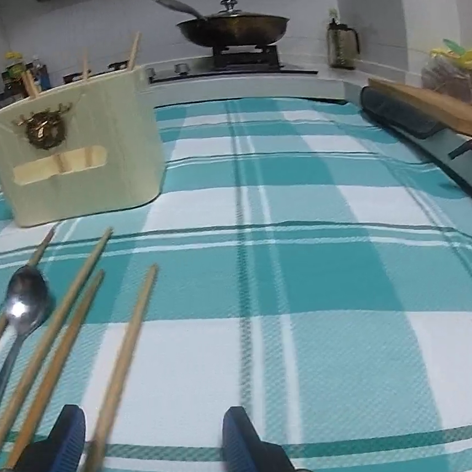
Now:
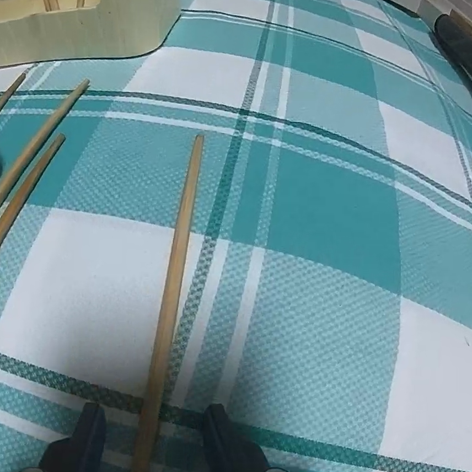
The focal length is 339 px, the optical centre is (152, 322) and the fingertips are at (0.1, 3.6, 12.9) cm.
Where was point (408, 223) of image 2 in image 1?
[390, 260]
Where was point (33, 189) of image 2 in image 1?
[88, 312]
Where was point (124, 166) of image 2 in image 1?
[160, 284]
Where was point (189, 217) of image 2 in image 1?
[223, 308]
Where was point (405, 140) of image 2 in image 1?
[366, 205]
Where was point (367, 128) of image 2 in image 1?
[335, 208]
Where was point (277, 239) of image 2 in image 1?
[296, 305]
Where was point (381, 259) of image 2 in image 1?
[379, 291]
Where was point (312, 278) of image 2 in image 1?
[332, 321]
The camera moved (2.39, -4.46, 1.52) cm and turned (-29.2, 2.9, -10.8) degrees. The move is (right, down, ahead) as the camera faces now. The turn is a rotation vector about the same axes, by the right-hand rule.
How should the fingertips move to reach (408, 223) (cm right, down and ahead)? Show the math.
Same point in image 1: (390, 260)
Lens distortion: too large to triangulate
Depth ≈ 14.3 cm
Right of the camera ≈ 14.3 cm
Down from the camera ≈ -5.5 cm
Offset = (right, down, depth) - fingertips = (14.3, -5.5, 14.3) - (0.1, 3.6, 12.9) = (14.2, -9.1, 1.4) cm
Would the fingertips close on that exact spot? no
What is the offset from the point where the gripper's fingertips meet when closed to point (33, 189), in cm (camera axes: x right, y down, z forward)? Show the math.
Same point in image 1: (88, 312)
Lens distortion: too large to triangulate
Depth ≈ 16.2 cm
Right of the camera ≈ -6.3 cm
Down from the camera ≈ -7.0 cm
Offset = (right, down, depth) - fingertips = (-6.3, -7.0, 16.2) - (0.1, 3.6, 12.9) = (-6.4, -10.6, 3.3) cm
Would the fingertips close on that exact spot? no
